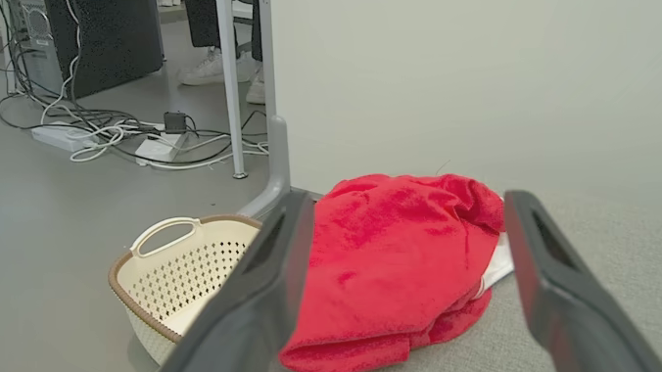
Camera-to-red garment @ (390,268) range? Use a full sentence.
=> The distance between the lens and the red garment @ (390,268) is 12 in.
Looking at this photo, is point (14,203) or point (88,69) farther from where the picture was taken? Use a full sentence.
=> As for point (14,203) and point (88,69), the farther away is point (88,69).
What's the distance to point (341,325) from the camera position? Use a full sentence.
=> Relative to the camera, point (341,325) sits at a depth of 11 in.
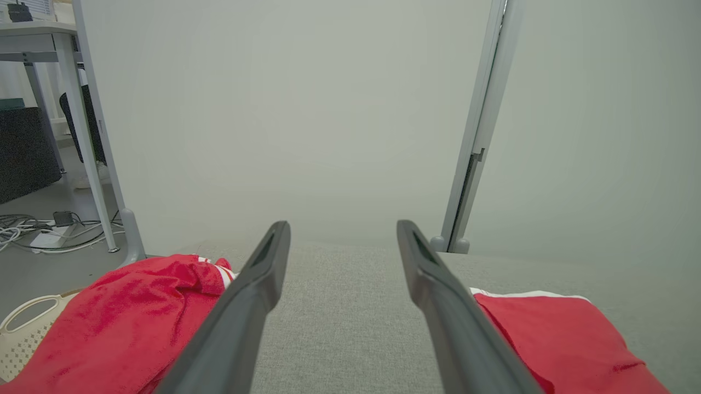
Camera-to-crumpled garment @ (126,323) range? Use a full sentence.
=> The distance between the lens and the crumpled garment @ (126,323) is 9 in.
Looking at this photo, is the folded garment @ (553,334) or point (231,35) farther from where the picture was taken? Use a full sentence.
=> As for the folded garment @ (553,334) and point (231,35), the farther away is point (231,35).
What's the distance to point (541,195) from the camera position? Use a full sentence.
=> Relative to the camera, point (541,195) sits at a depth of 28 in.
